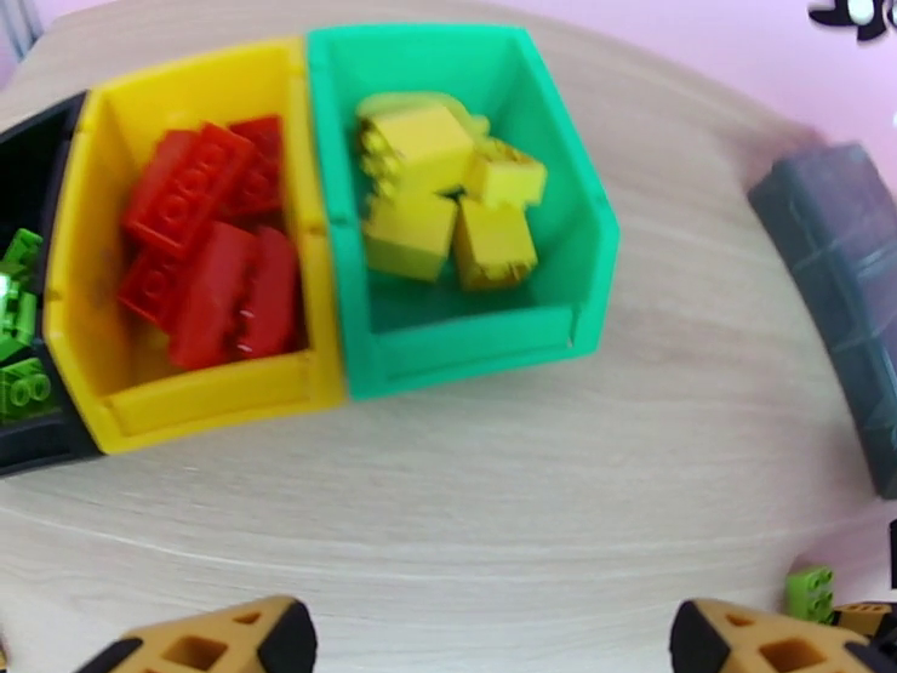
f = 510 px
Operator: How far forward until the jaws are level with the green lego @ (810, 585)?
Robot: 11.2 cm
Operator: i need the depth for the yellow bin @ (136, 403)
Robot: 16.9 cm
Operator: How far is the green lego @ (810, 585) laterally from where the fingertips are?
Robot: 21.0 cm to the right
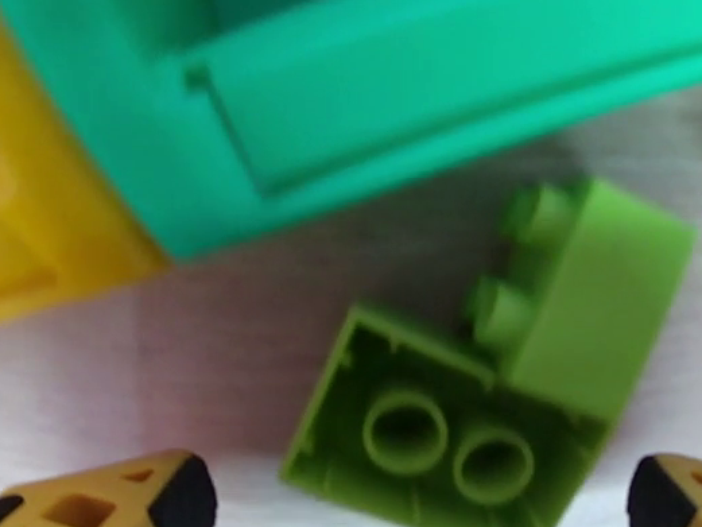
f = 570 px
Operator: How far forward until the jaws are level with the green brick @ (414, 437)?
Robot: 0.5 cm
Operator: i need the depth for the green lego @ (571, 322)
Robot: 7.6 cm
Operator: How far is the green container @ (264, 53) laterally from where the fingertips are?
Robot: 1.8 cm to the left
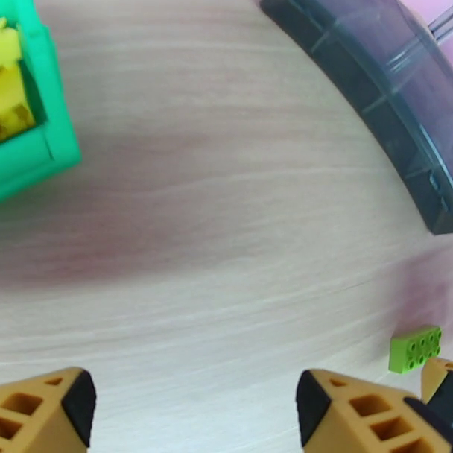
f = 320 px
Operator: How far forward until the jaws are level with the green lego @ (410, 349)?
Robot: 7.2 cm
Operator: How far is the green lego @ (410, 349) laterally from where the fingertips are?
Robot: 18.0 cm to the right
